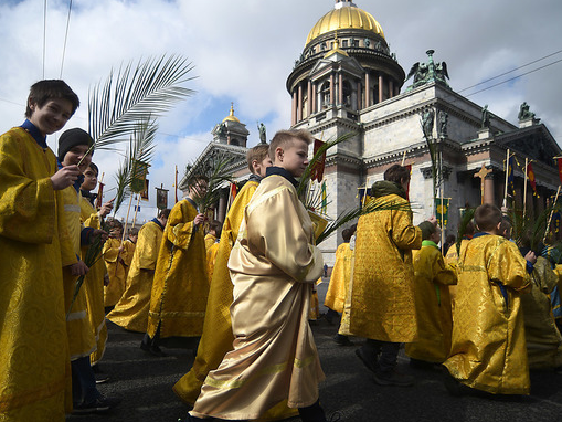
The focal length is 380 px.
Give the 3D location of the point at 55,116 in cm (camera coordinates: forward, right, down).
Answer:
(210, -125, -52)

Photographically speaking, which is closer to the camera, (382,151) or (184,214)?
(184,214)

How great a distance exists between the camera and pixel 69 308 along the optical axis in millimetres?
2260

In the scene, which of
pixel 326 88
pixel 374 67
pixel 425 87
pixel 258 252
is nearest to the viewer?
pixel 258 252

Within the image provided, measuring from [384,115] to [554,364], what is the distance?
25473mm

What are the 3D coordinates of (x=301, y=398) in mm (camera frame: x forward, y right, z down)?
(1902, 106, 947)

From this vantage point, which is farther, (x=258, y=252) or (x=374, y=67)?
(x=374, y=67)

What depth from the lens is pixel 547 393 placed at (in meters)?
3.28

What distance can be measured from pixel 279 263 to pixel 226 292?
0.86 metres

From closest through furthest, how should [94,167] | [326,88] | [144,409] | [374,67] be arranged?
[144,409] → [94,167] → [326,88] → [374,67]

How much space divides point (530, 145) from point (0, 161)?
115 ft

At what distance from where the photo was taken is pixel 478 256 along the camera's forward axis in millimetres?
3388

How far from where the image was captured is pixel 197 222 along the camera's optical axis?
3740mm

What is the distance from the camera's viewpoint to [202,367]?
246 centimetres

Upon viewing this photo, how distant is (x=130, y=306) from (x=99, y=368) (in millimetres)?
2001

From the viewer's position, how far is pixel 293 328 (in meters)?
1.99

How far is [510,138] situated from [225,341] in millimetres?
30268

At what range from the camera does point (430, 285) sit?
14.3 ft

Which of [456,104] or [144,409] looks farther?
[456,104]

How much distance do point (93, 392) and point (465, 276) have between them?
317 cm

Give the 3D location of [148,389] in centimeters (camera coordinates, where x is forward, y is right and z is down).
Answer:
(308, -110, 148)

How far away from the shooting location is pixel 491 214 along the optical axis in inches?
137

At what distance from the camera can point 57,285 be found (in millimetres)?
1935
